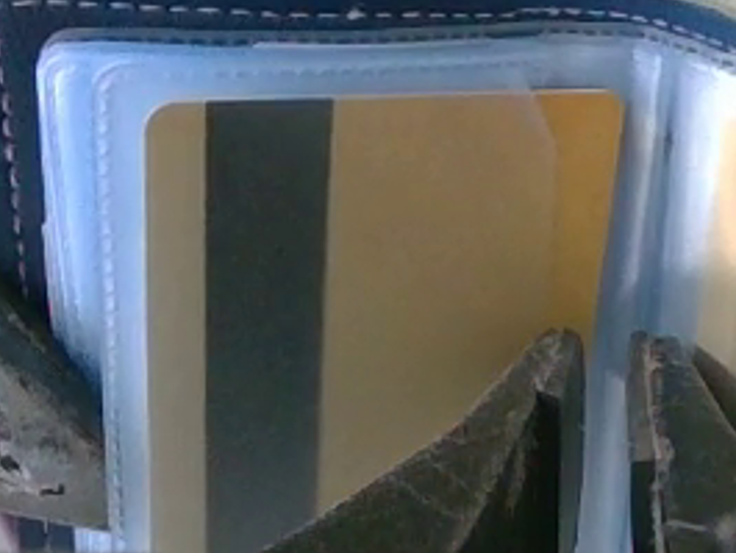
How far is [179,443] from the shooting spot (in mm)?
140

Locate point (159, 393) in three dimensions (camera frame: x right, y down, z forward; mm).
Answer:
(-21, 12, 136)

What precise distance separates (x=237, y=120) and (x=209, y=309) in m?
0.021

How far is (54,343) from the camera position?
14.4 centimetres

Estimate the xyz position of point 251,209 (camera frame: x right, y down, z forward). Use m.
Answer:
(-0.011, -0.007, 0.131)

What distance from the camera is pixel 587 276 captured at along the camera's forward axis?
149 mm

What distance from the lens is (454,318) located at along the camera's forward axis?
5.74 inches

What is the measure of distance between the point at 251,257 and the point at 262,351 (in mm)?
12

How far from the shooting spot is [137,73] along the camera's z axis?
12.3 centimetres

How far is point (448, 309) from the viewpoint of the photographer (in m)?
0.145

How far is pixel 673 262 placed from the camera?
14.3cm

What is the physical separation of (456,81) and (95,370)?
51 millimetres

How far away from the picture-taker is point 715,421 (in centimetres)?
11.1

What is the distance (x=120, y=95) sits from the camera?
0.124 m

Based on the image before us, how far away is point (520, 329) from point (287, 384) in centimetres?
2.9

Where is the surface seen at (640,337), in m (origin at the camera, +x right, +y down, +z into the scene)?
(0.034, 0.008, 0.147)

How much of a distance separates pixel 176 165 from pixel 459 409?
0.158 feet

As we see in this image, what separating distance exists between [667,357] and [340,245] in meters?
0.039
